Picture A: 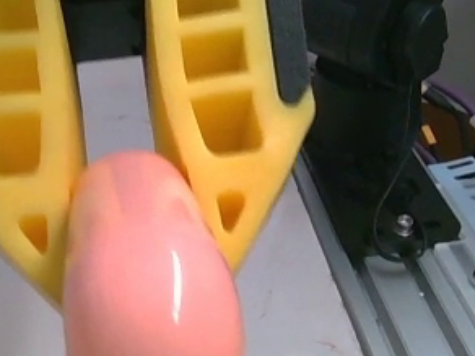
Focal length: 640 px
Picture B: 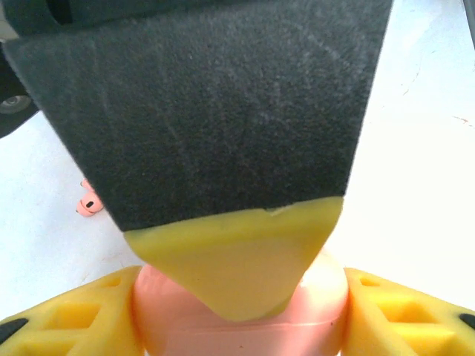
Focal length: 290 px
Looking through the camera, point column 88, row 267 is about 199 millimeters away.
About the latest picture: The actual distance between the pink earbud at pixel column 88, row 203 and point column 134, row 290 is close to 154 millimeters.
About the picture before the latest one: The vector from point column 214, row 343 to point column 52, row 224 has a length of 39 millimeters.
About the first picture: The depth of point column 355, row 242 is 384 millimeters.
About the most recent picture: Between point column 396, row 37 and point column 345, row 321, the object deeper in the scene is point column 396, row 37.
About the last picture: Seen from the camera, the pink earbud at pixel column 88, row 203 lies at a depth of 207 millimeters.
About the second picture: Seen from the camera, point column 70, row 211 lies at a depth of 223 millimeters.
